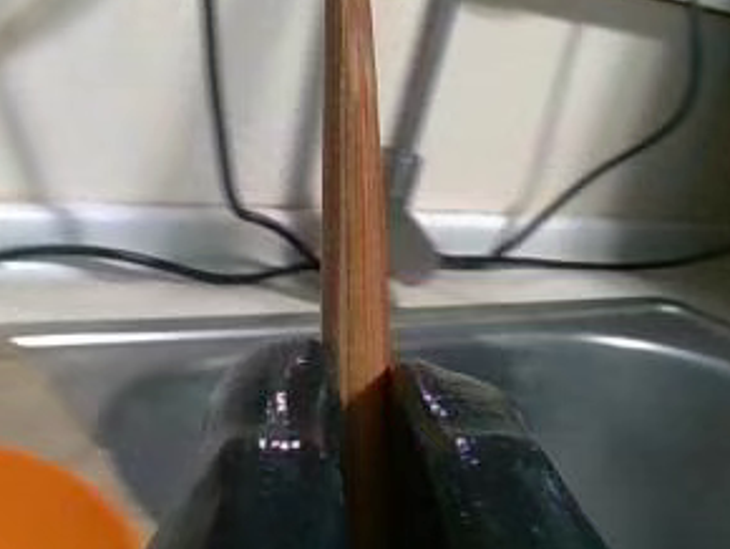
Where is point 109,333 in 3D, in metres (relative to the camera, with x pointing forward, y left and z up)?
(0.468, 0.119, -0.028)

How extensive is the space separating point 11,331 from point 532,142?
1.351ft

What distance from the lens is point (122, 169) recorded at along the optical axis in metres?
0.539

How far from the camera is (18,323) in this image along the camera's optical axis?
0.454m

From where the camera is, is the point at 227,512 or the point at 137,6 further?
the point at 137,6

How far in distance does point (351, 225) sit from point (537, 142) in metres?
0.640

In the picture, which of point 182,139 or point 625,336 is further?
point 625,336

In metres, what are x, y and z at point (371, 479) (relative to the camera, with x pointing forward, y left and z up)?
(0.088, 0.000, -0.018)

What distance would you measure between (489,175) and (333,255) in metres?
0.618

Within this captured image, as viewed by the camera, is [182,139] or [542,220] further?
[542,220]

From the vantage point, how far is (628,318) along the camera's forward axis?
69.5 cm

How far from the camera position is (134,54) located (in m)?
0.515

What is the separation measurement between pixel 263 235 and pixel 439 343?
0.119m

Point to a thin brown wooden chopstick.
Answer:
[348,112]

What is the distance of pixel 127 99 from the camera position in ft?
1.715

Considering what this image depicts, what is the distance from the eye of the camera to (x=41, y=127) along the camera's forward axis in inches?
19.70

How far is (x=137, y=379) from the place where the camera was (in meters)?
0.438

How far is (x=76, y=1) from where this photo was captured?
485mm
